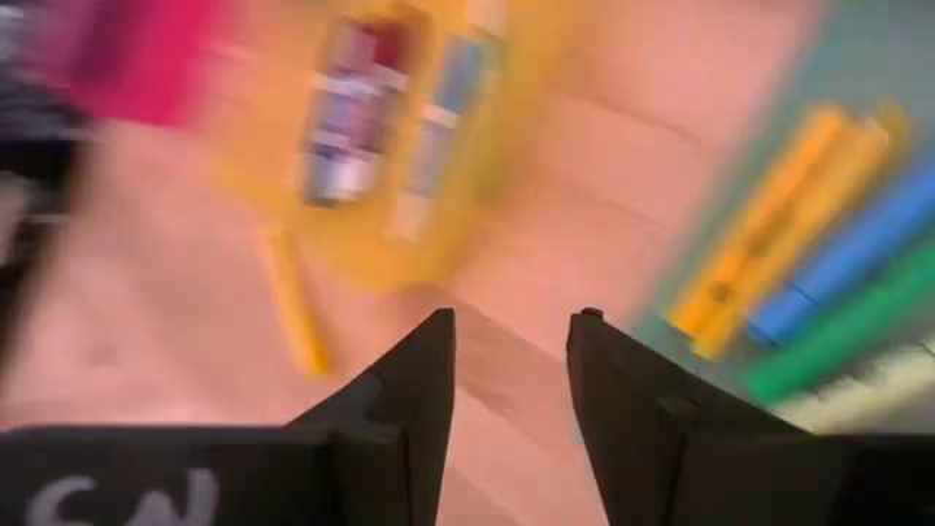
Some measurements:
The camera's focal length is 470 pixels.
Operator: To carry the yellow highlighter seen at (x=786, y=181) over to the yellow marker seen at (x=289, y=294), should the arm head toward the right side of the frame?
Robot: no
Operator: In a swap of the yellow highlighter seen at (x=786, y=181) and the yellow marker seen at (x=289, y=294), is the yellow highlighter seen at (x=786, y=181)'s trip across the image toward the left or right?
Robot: left
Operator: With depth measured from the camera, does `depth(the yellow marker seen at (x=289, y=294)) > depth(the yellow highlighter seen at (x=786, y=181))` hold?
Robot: yes
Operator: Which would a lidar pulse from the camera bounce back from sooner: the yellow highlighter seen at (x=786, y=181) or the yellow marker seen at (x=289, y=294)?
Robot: the yellow highlighter
